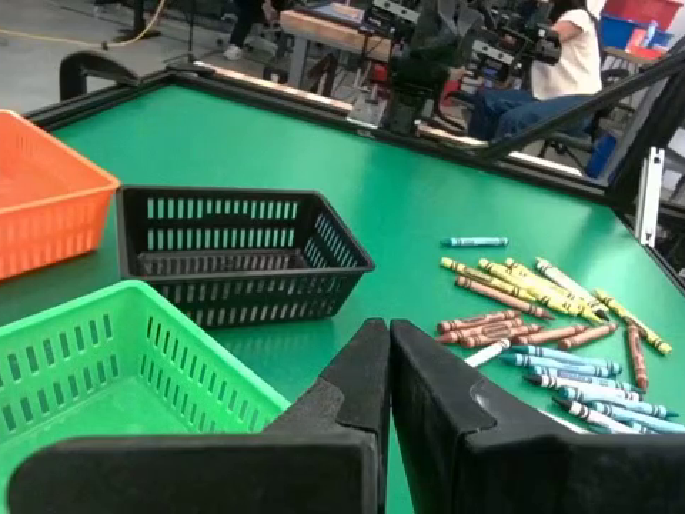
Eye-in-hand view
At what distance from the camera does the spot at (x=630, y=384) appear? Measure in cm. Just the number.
36.2
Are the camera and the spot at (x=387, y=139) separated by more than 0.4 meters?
Yes.
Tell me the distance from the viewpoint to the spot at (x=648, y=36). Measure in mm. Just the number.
3237
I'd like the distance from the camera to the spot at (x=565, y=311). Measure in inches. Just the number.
16.8
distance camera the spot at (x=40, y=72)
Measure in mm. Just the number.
2450
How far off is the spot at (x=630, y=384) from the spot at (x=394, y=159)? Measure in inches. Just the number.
16.9
